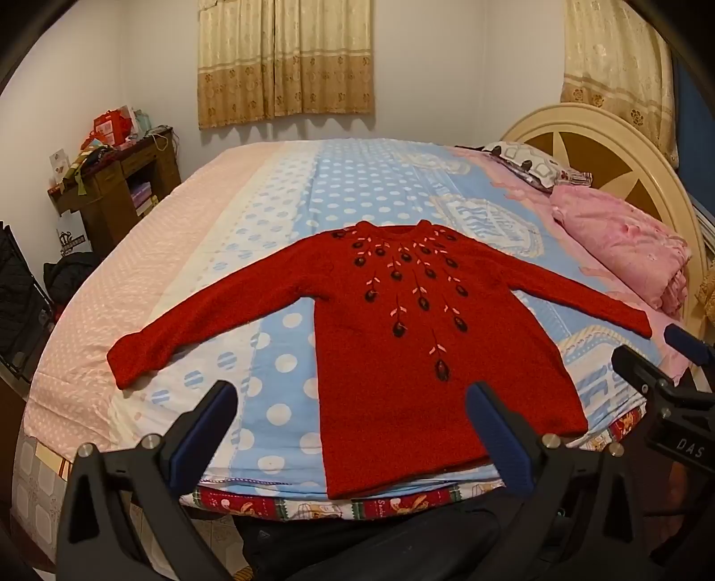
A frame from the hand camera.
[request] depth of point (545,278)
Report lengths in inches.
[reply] 18 in.
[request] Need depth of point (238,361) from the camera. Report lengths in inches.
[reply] 14 in.
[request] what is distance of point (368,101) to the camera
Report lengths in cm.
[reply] 179 cm.
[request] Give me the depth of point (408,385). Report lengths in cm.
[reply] 33 cm.
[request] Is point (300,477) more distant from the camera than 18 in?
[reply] Nope.
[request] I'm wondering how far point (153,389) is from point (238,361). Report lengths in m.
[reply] 0.14 m.
